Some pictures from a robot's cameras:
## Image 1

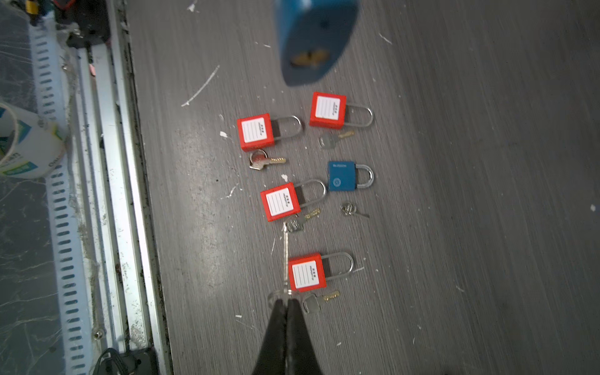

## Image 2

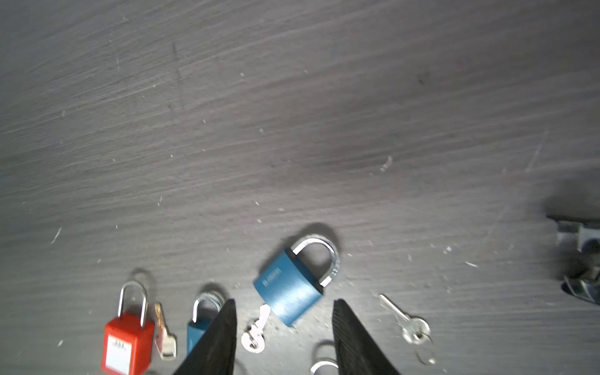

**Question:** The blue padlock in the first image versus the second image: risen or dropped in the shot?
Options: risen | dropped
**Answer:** risen

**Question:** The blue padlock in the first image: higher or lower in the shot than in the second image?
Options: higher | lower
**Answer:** higher

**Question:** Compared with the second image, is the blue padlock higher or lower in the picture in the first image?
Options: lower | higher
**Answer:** higher

